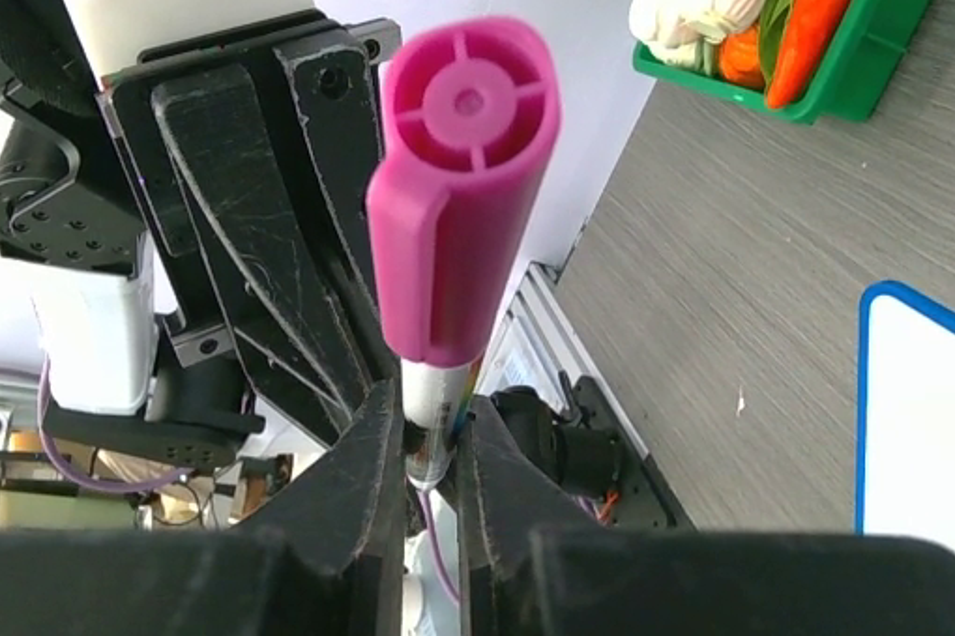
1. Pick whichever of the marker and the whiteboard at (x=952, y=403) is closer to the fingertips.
marker
